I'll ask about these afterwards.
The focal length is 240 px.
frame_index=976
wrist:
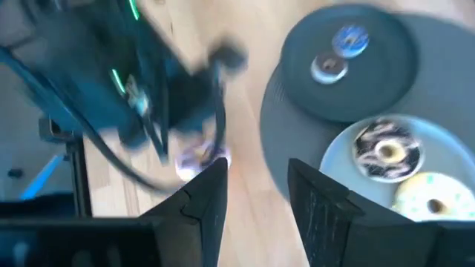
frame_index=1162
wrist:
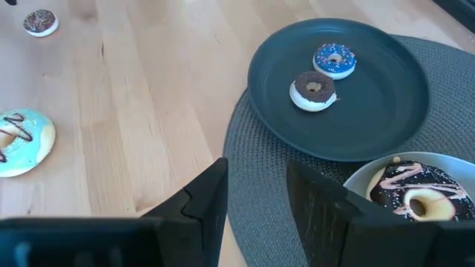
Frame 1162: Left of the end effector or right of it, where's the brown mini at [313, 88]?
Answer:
Right.
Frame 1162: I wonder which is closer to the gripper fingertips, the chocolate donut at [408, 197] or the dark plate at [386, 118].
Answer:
The chocolate donut.
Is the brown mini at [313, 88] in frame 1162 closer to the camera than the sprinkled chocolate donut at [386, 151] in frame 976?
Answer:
Yes.
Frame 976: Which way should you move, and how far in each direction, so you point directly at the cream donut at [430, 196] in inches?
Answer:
Right 9.0 inches, down 4.6 inches.
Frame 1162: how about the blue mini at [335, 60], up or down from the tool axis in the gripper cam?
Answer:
Up.
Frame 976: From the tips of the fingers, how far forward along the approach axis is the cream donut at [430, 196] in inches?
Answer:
About 5.9 inches.
